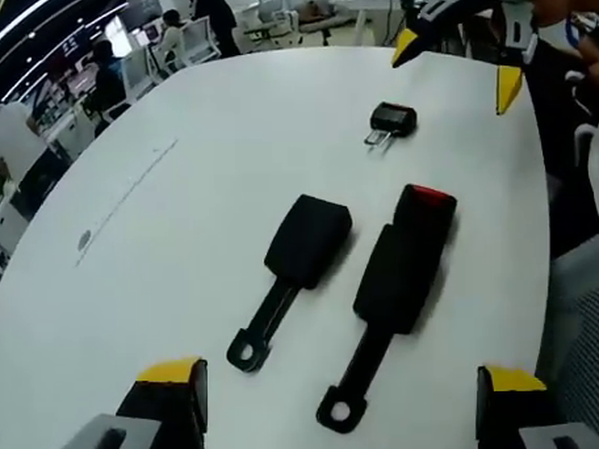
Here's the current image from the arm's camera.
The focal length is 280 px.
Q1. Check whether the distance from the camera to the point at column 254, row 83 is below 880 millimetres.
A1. yep

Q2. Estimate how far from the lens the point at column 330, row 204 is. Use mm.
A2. It's about 238 millimetres away.

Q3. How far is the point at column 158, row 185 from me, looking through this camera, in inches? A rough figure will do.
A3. 14 inches or so.

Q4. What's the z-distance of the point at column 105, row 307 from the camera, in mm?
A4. About 252 millimetres from the camera.

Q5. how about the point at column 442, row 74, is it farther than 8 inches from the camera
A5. yep

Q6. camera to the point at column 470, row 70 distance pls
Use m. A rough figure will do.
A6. That's 0.41 metres.

